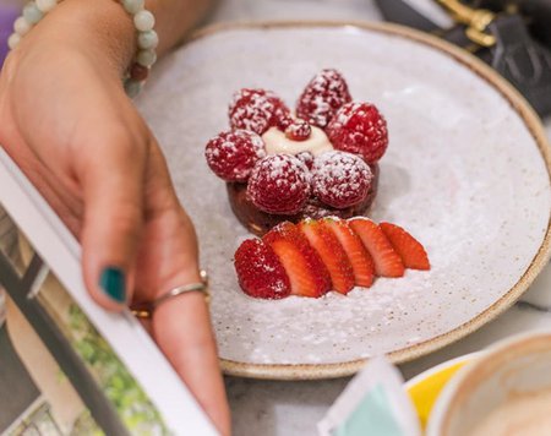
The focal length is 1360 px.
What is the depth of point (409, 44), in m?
0.592
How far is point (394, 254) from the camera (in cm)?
49.1
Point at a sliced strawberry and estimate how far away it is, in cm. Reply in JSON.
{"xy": [329, 254], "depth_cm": 48.2}
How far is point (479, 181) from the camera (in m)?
0.541
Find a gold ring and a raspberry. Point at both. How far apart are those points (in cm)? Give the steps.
Gold ring: pixel (172, 294), depth ≈ 41.0 cm
Raspberry: pixel (279, 184), depth ≈ 49.3 cm
Offset in the image plane ≈ 4.8 cm
Depth offset = 49.3 − 41.0 = 8.3 cm
Total distance = √(offset in the image plane² + depth offset²) = √(4.8² + 8.3²) = 9.6 cm
